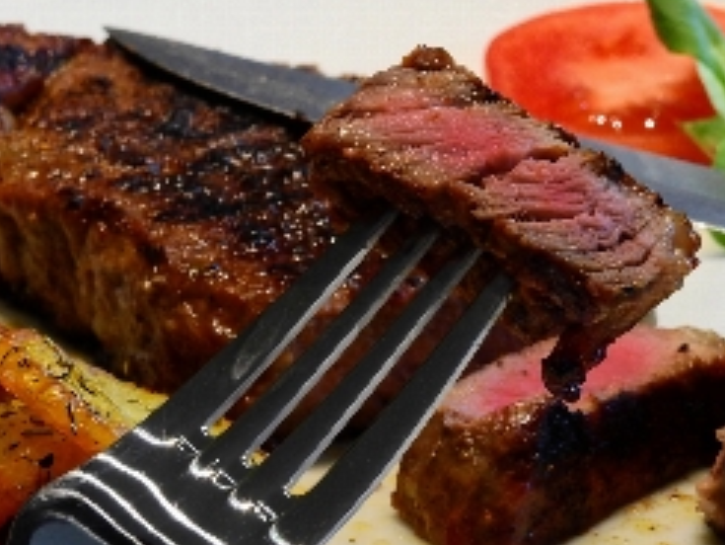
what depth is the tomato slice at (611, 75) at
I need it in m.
approximately 0.534 meters
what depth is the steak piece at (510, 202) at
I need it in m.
approximately 0.361 meters
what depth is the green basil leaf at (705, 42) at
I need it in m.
approximately 0.509 meters
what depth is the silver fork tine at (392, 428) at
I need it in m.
approximately 0.340 meters
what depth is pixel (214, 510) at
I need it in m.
approximately 0.327 meters
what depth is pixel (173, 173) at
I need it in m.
approximately 0.444 meters
